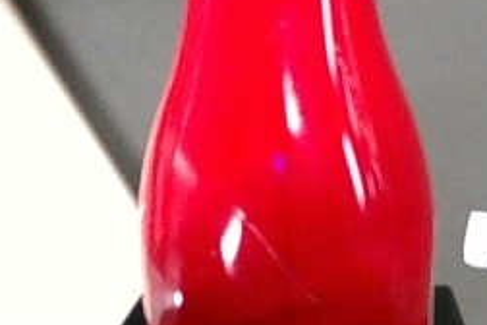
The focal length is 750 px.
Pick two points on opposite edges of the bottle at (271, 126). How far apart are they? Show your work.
Physical span ≈ 4.1 cm
Edges: (153, 126), (414, 126)
Apparent span = 414 − 153 = 261 px
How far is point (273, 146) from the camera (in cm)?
10.5
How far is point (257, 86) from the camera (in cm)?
10.5
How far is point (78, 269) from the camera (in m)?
0.397
